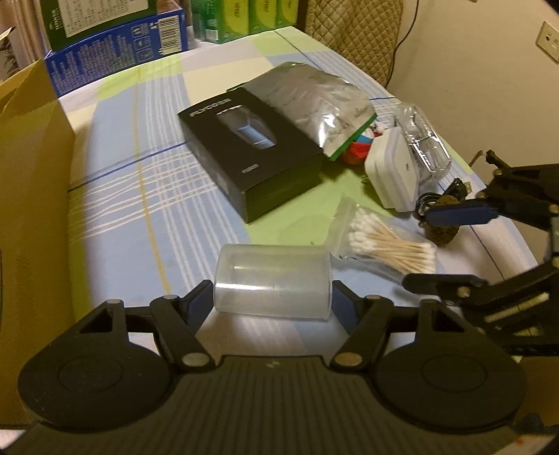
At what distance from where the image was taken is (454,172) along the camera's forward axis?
27.3cm

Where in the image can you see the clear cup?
(273,281)

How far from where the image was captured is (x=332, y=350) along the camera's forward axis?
0.541 feet

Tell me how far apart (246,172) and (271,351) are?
0.129 m

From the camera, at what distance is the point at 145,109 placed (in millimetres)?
295

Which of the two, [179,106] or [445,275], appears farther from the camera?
[179,106]

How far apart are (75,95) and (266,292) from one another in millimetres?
467

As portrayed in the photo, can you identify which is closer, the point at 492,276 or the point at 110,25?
the point at 492,276

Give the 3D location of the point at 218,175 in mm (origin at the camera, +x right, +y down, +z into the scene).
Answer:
(-44, -38, 206)

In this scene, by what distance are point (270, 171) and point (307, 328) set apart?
0.383ft

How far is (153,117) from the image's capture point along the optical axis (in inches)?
11.28

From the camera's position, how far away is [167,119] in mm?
284

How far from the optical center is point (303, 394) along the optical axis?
4.7 cm

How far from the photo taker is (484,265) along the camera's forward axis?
0.204m

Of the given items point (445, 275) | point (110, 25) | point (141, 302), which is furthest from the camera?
point (110, 25)

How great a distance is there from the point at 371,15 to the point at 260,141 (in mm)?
762

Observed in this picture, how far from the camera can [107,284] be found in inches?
6.99

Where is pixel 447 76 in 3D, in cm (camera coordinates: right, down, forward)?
(56.5, -47.0, 60.5)
